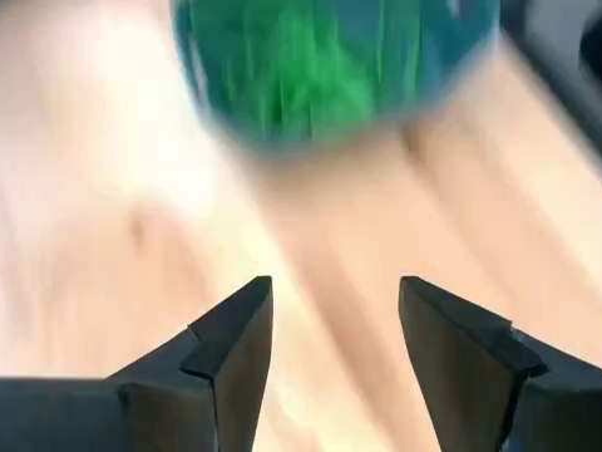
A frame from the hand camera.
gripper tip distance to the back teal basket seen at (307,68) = 17.0 cm
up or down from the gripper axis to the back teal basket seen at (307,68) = up
